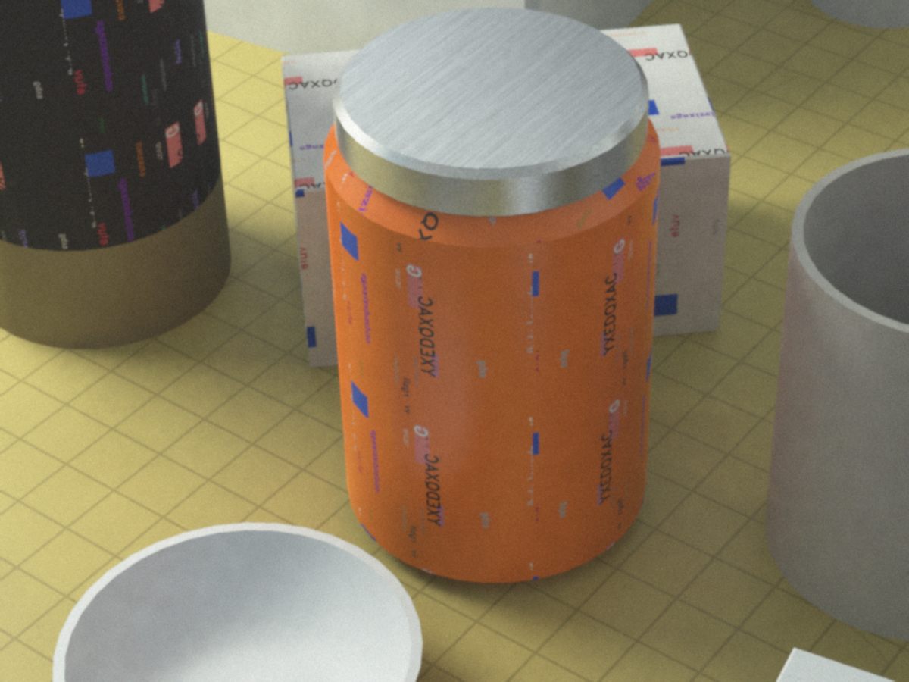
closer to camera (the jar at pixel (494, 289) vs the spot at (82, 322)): The jar at pixel (494, 289).
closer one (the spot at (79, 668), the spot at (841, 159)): The spot at (79, 668).
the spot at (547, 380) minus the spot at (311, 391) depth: -121 mm.
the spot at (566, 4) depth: 811 mm.
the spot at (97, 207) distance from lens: 684 mm.
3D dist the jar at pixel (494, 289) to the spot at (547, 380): 35 mm.
